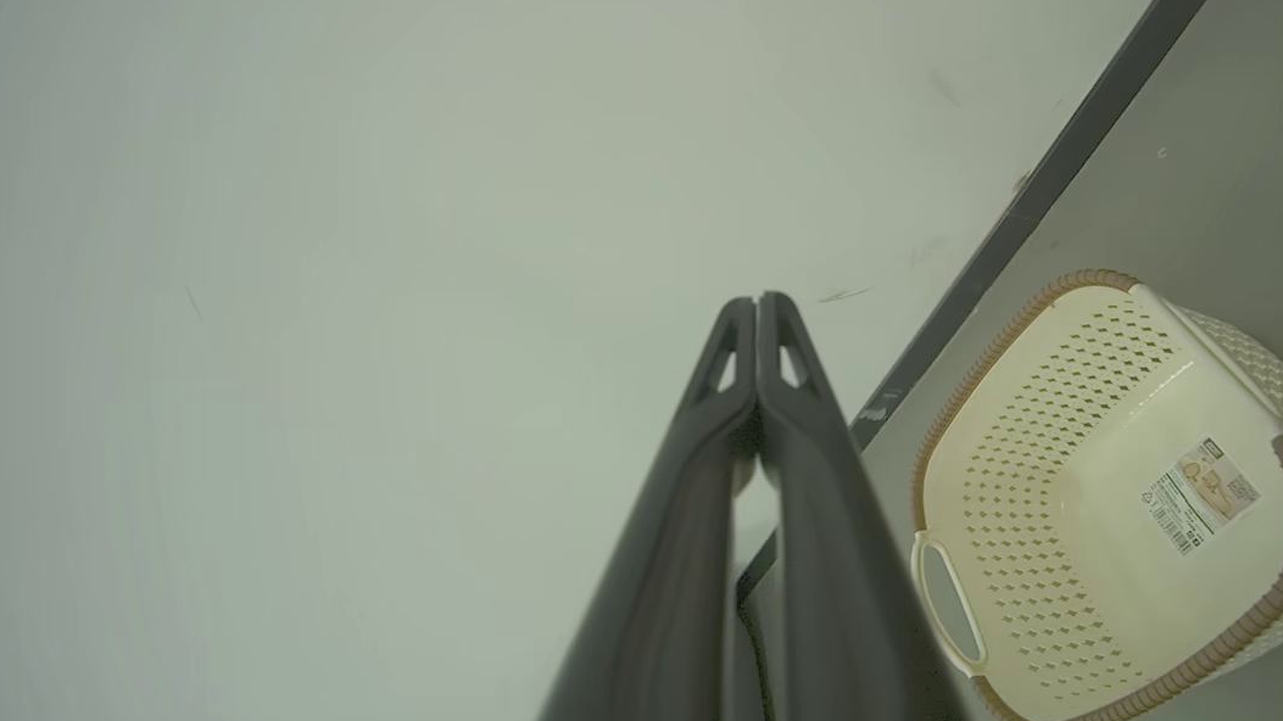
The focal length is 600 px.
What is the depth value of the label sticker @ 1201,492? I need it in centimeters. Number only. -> 39
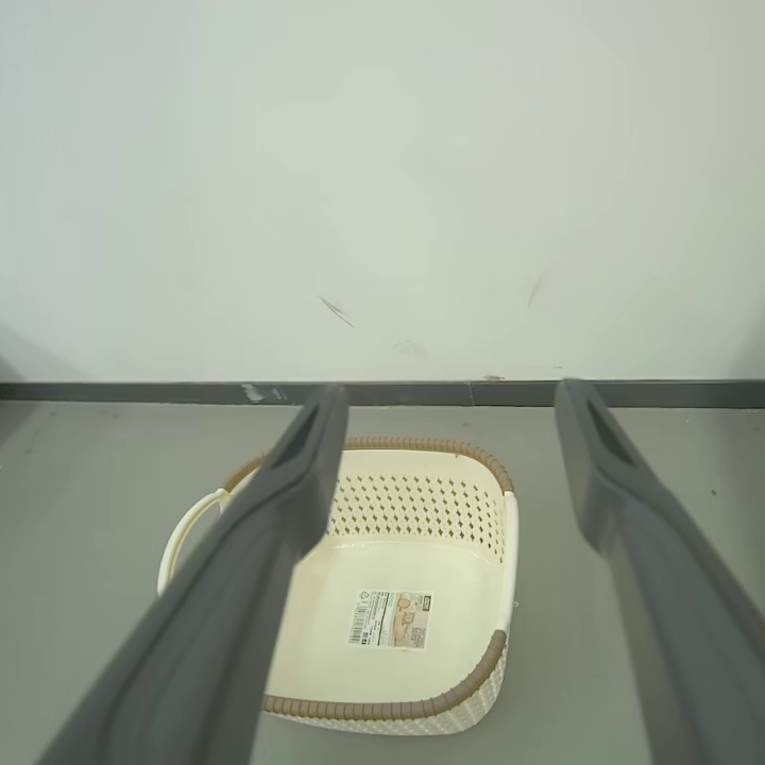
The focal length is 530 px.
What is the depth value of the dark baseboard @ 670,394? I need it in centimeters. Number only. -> 61
